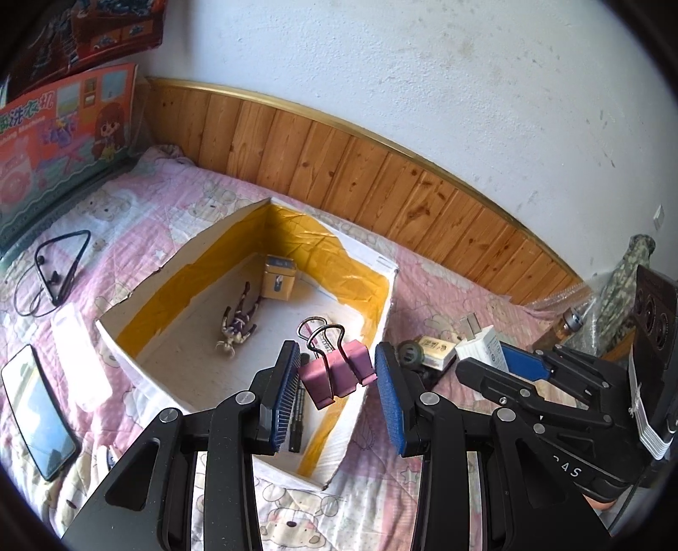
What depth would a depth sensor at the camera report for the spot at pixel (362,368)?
I'd estimate 121 millimeters.

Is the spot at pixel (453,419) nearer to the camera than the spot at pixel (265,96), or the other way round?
The spot at pixel (453,419) is in front.

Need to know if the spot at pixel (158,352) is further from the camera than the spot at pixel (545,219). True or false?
False

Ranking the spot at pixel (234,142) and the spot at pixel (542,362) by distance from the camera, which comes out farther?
That's the spot at pixel (234,142).

